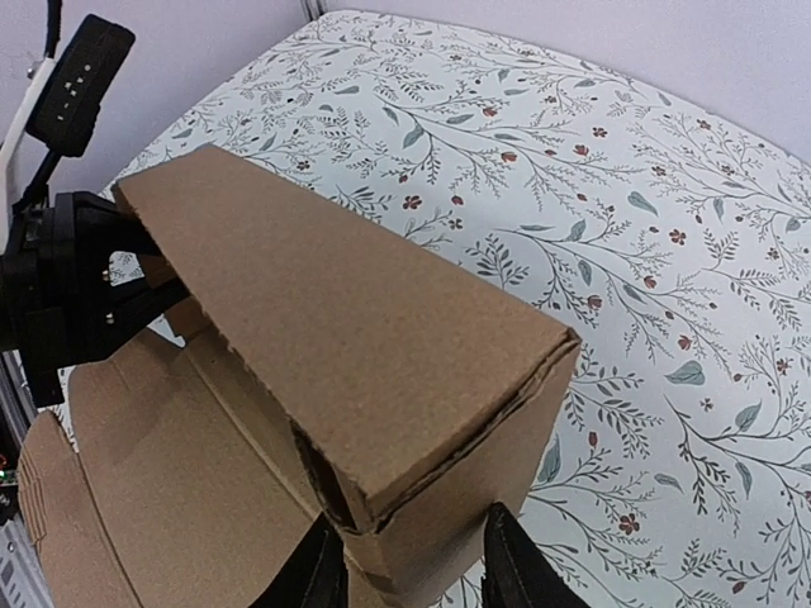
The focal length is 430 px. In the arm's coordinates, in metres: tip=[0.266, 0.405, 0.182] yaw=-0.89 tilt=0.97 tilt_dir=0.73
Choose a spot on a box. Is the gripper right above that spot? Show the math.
Box: at (393, 386)
Going straight down, the gripper lands at: (412, 523)
Error right in the picture: about 0.001 m
Error up in the picture: about 0.021 m
Picture right, in the arm's axes = (cos(yaw), sin(yaw)) = (cos(-0.89), sin(-0.89)) = (0.629, -0.777)
Picture up, in the arm's axes = (-sin(yaw), cos(yaw)) = (0.777, 0.629)
Move = error right * picture right + error up * picture up = 0.001 * (0.629, -0.777) + 0.021 * (0.777, 0.629) = (0.017, 0.012) m
Goal = tip + move = (0.266, 0.405) + (0.017, 0.012) = (0.283, 0.417) m
Length of the move = sqrt(0.017^2 + 0.012^2) = 0.021 m
Lined up (within 0.02 m)? 0.021 >= 0.02, so no
